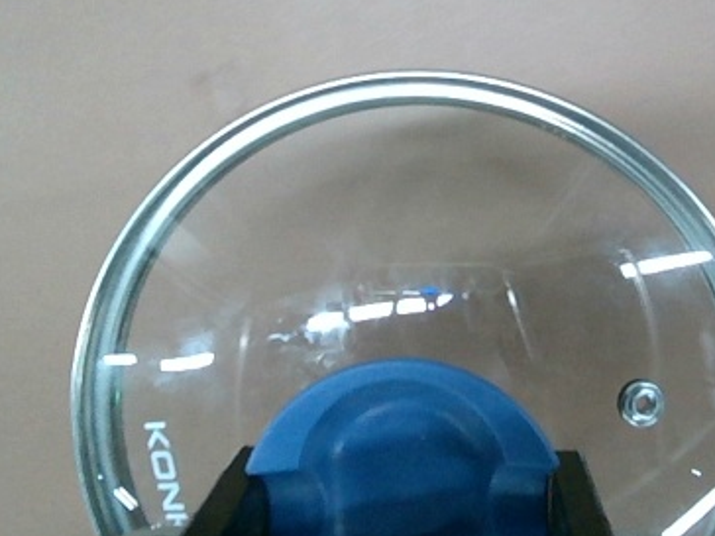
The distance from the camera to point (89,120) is 13 inches.
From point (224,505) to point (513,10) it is 9 inches.
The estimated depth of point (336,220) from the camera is 11 inches.
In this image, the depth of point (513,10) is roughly 12 inches.
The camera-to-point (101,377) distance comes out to 8 inches.
